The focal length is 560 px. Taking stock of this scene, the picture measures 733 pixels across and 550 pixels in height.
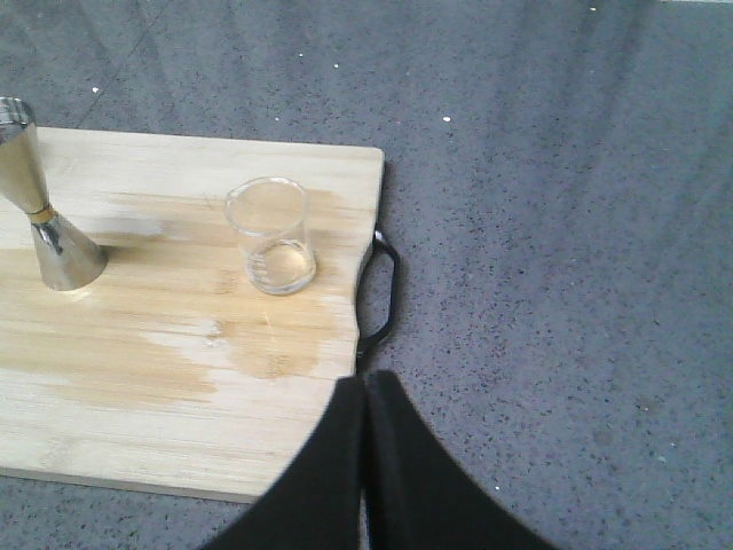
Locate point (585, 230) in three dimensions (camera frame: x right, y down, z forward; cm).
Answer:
(15.8, -2.4, 41.4)

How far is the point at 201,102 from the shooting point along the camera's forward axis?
1.729 feet

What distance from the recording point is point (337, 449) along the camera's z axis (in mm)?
85

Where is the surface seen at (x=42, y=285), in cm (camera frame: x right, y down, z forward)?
(-21.2, 1.5, 36.5)

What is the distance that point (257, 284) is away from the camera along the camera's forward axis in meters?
0.353

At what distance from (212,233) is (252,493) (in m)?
0.186

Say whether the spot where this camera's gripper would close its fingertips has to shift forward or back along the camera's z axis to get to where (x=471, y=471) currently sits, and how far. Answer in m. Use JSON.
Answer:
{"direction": "forward", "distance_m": 0.183}

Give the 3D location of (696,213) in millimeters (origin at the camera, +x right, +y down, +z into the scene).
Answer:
(244, -37, 423)

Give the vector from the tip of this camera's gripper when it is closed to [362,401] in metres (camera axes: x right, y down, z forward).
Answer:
(-0.002, -0.007, -0.017)

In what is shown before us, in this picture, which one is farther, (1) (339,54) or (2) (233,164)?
(1) (339,54)

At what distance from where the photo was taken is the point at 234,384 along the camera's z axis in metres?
0.317

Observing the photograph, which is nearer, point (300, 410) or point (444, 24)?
point (300, 410)

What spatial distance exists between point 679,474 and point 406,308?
0.581 ft

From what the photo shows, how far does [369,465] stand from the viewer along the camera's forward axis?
96mm

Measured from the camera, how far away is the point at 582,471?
299 millimetres

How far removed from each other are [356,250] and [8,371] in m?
0.218

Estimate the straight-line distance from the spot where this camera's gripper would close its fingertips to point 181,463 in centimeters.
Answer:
20.9

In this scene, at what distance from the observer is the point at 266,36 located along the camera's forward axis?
60.4cm

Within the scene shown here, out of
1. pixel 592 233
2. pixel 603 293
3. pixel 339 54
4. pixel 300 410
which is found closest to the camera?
pixel 300 410

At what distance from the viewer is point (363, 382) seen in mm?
111

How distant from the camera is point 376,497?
0.298 feet

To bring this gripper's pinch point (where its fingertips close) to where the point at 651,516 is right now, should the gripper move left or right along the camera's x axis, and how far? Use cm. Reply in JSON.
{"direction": "right", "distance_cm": 14.0}

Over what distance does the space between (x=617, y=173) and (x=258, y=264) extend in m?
0.299

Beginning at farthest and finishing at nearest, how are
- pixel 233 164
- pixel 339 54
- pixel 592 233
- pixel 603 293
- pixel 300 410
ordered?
pixel 339 54 > pixel 233 164 > pixel 592 233 > pixel 603 293 > pixel 300 410

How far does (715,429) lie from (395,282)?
20.1cm

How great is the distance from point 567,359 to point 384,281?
127mm
